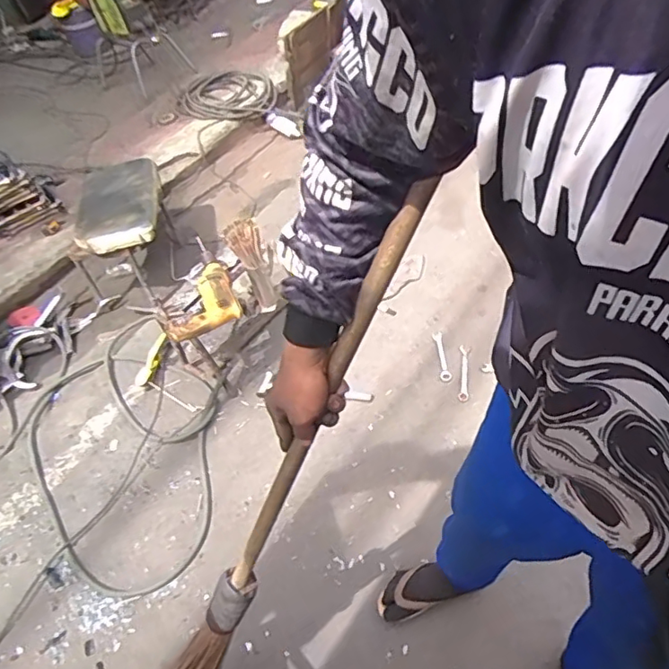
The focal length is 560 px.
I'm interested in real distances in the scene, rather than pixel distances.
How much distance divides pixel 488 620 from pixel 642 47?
1.160 meters

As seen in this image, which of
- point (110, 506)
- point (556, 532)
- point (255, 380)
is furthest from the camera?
point (255, 380)

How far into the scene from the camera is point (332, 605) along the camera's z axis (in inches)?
45.52

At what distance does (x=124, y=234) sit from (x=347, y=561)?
1.177 metres

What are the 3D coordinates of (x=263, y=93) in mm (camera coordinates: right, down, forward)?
(-314, -1075, 2601)

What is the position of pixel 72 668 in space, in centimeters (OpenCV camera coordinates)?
(-53.2, 67.9, 112.8)

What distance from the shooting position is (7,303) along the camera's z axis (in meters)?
1.874

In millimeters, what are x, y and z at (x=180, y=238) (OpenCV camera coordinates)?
(-573, -355, 2148)

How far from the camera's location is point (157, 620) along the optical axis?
1.187 metres

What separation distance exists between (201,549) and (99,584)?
23.2cm

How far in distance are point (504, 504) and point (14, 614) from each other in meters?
1.163

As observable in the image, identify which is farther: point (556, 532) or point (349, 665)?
point (349, 665)

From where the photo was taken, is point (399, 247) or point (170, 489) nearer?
point (399, 247)

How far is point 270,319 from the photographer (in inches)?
67.46

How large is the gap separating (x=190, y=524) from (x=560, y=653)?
0.852 m

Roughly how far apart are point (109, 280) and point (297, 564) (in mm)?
1291

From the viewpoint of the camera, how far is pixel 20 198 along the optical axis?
2.032 meters

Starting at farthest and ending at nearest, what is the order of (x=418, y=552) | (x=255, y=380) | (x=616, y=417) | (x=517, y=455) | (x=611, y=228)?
(x=255, y=380), (x=418, y=552), (x=517, y=455), (x=616, y=417), (x=611, y=228)

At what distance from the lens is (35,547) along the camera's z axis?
1.325m

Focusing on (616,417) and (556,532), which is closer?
(616,417)

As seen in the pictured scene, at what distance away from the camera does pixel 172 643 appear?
1157 millimetres

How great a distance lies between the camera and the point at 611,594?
0.600 m

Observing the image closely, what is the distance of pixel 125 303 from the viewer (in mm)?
1976
